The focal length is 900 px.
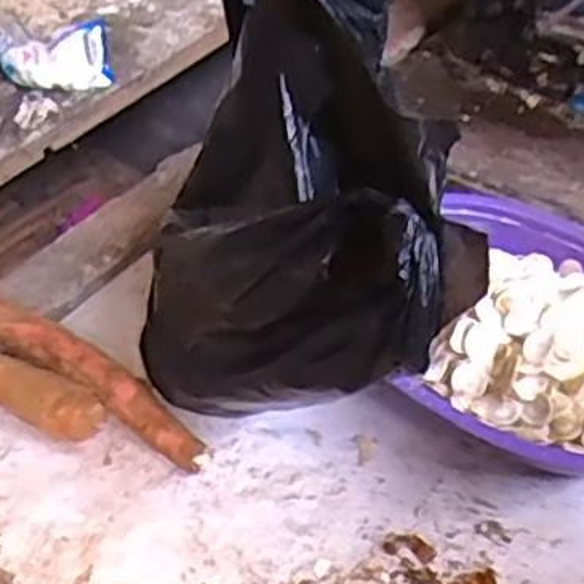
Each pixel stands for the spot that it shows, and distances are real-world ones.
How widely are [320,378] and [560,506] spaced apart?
0.697ft

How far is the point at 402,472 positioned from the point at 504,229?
232 mm

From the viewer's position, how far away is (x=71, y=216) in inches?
71.21

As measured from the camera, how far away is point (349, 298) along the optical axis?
54.1cm

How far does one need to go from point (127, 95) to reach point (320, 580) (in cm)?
62.9

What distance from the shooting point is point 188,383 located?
0.637 metres

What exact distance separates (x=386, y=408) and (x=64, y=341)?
0.262 metres

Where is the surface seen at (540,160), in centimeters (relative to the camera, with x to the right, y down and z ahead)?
(24.1, -12.8, 86.4)

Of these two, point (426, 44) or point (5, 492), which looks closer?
point (5, 492)

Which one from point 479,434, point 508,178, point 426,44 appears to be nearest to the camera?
point 479,434

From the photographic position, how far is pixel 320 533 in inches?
24.56

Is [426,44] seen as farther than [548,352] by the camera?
Yes

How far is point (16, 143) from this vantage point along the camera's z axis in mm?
957

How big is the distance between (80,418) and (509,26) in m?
0.567

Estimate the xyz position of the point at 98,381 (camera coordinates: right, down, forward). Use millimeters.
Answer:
(-149, 69, 705)

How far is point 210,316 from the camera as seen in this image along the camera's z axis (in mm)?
614

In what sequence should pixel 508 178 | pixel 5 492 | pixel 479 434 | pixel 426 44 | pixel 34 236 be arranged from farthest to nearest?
pixel 34 236
pixel 426 44
pixel 508 178
pixel 5 492
pixel 479 434

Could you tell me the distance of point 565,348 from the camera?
605 millimetres

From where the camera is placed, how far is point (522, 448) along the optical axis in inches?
22.86

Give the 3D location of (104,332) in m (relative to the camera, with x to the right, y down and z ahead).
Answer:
(-0.162, 0.035, 0.794)

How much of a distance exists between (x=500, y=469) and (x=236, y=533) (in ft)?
0.637

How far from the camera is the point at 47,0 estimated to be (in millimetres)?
1178
